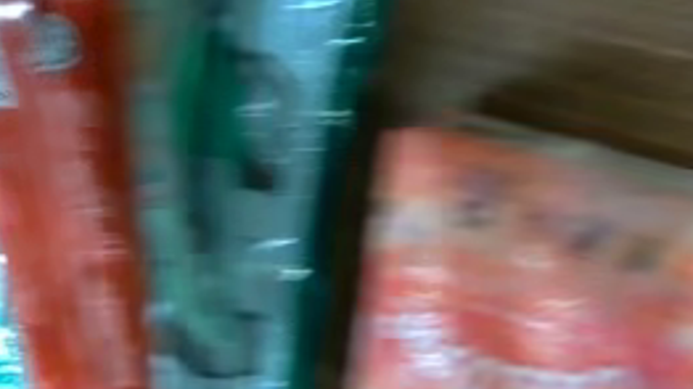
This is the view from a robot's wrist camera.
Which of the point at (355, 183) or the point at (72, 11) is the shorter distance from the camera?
The point at (72, 11).

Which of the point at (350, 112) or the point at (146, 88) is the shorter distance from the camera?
The point at (146, 88).

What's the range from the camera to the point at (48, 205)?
Approximately 5.3 inches.

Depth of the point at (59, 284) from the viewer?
Approximately 5.7 inches.

